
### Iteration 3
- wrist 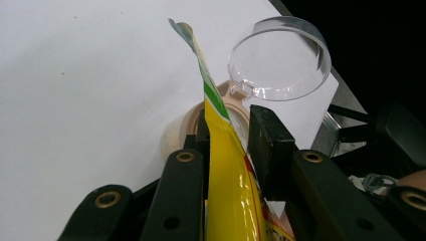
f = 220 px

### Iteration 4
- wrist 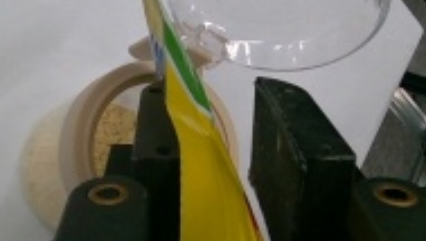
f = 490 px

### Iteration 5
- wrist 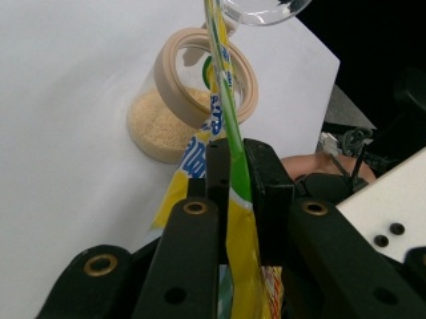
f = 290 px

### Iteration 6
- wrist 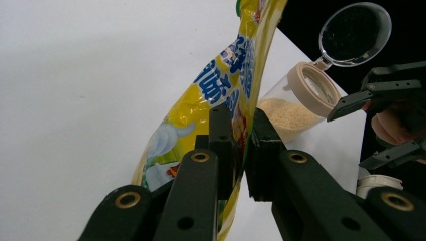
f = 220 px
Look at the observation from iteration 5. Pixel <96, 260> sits 6.0 centimeters from the camera.
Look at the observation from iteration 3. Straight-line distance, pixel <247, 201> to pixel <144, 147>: 20.8 centimeters.
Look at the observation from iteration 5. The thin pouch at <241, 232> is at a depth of 8.0 centimeters.
